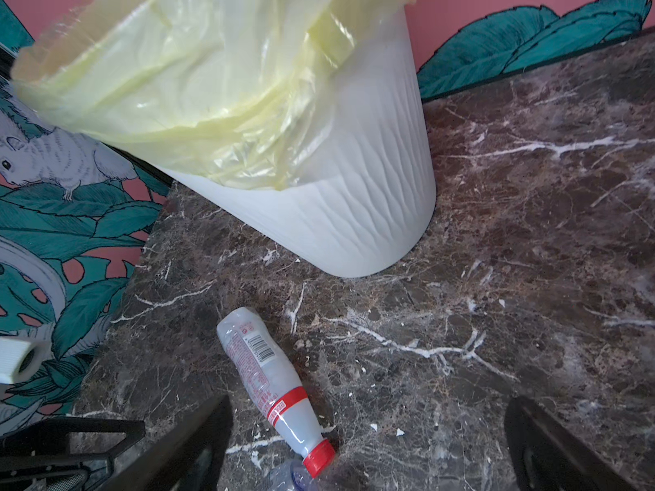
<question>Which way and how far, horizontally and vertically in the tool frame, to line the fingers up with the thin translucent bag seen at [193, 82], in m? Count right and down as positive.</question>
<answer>[-0.084, -0.097]</answer>
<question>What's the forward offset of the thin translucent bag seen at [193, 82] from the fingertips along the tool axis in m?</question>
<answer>0.089</answer>
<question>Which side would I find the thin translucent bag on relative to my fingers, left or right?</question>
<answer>left</answer>
